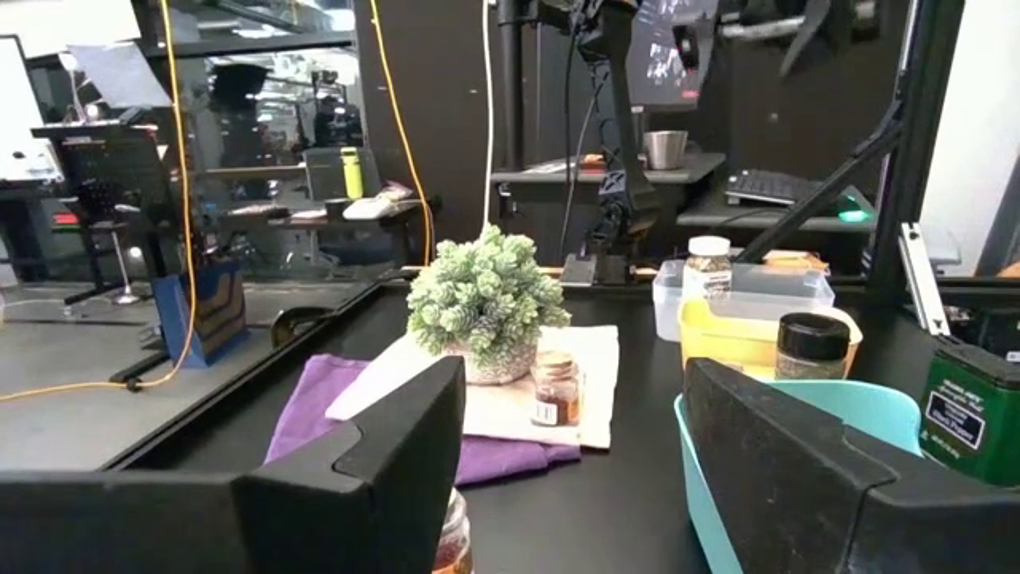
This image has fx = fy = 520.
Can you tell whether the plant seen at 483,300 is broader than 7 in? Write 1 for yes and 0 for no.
0

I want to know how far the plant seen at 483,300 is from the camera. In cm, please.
44.1 cm

